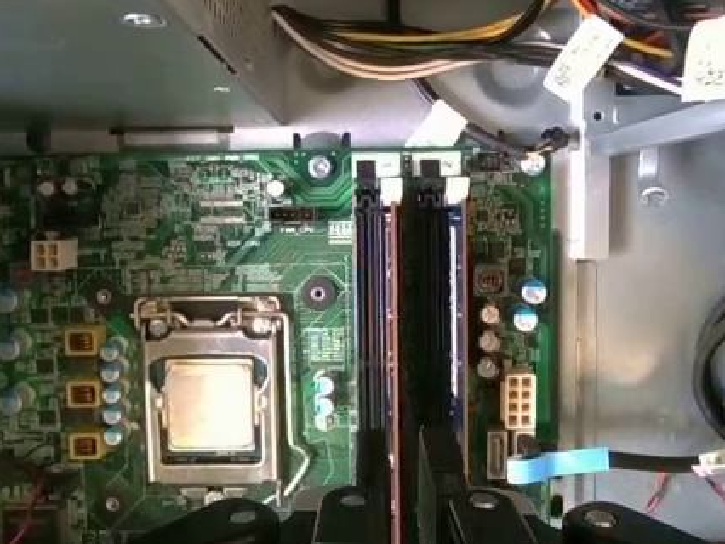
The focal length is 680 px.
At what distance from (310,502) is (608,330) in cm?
16.4

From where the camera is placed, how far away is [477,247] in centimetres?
23.1

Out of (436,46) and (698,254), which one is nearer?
(436,46)

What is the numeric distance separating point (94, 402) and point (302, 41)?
0.140m

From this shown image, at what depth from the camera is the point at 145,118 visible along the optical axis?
0.690ft

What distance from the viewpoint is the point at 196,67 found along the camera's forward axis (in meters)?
0.136

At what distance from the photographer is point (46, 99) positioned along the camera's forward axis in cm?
17.0

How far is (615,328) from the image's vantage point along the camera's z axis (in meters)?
0.253

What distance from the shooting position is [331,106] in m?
0.237

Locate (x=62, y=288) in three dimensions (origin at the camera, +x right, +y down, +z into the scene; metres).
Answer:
(-0.105, 0.006, 0.233)

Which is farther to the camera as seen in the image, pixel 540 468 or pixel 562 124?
pixel 562 124

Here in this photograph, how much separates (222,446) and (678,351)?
0.560 ft

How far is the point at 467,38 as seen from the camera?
22.9 centimetres

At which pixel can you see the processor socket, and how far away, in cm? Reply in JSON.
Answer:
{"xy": [211, 403], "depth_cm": 23.3}

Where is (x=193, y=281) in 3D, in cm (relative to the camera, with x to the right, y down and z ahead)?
(-5.9, 0.3, 23.3)

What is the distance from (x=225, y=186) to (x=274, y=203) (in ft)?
0.059

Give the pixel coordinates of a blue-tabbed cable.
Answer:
[564, 468]

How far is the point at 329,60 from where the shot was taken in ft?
0.707
